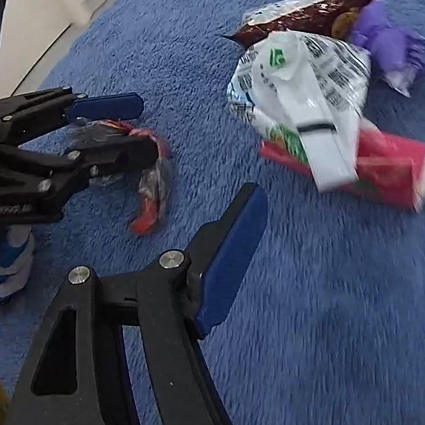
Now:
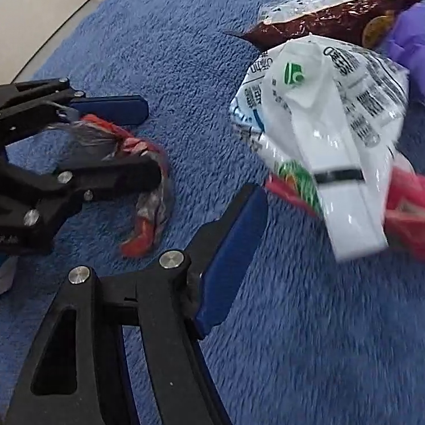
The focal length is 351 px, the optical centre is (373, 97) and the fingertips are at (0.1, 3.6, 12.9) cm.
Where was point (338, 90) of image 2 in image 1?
[313, 69]
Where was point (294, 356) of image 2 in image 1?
[292, 301]
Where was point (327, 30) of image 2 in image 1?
[302, 27]
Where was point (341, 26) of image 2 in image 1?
[313, 23]
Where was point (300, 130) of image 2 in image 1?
[284, 100]
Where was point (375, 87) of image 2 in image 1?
[342, 65]
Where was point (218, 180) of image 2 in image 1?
[217, 160]
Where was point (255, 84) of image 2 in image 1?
[245, 72]
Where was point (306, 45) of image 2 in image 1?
[286, 35]
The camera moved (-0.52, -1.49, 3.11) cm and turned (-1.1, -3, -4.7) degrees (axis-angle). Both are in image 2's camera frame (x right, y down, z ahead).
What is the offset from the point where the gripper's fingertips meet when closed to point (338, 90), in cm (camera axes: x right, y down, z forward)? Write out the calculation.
Match in image 1: (313, 69)
Lens distortion: small
Corrected for the turn = (313, 69) rotated by (1.1, 3, 4.7) degrees = (334, 58)
Disparity in y = 58 - 90 = -32 px
Pixels from centre = 58 - 97 = -39 px
Depth = (focal length · move down - pixels from centre · move ahead) / disparity = (351 · (-1.49) - (-39) · 3.11) / (-32) = (-522.99 - (-121.29)) / (-32) = -401.7 / (-32) = 12.6 cm
Right of the camera = (x - centre x) · depth / focal length = (338 - 373) · 12.6 / 351 = -1.3 cm
Down from the camera = (y - centre y) · depth / focal length = (90 - 97) · 12.6 / 351 = -0.3 cm
From the fingertips = (right, down, depth) - fingertips = (-1.3, -0.3, 12.6) - (0.1, 3.6, 12.9) = (-1.4, -3.9, -0.3) cm
Would closing now pinch that exact spot? no
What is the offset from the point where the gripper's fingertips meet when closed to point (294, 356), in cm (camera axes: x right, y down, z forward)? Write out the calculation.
Match in image 1: (292, 301)
Lens distortion: too large to triangulate
Depth ≈ 10.5 cm
Right of the camera ≈ -3.0 cm
Down from the camera ≈ 9.9 cm
From the fingertips = (right, down, depth) - fingertips = (-3.0, 9.9, 10.5) - (0.1, 3.6, 12.9) = (-3.1, 6.3, -2.4) cm
Would closing now pinch that exact spot? no
